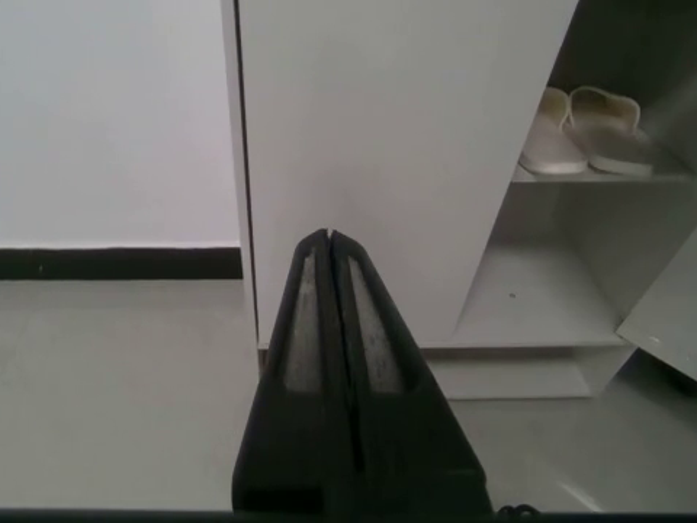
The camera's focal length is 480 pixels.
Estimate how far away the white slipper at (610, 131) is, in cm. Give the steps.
Real size ≈ 8.9 cm
Endpoints: (569, 131), (638, 131)
Size in the image = 638 − 569 = 69 px
Distance from the camera = focal length × real size ÷ size in the image = 480 × 8.9 ÷ 69 = 61.9 cm
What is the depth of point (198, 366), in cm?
83.3
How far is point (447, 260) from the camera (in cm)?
56.8
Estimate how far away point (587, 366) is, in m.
0.785
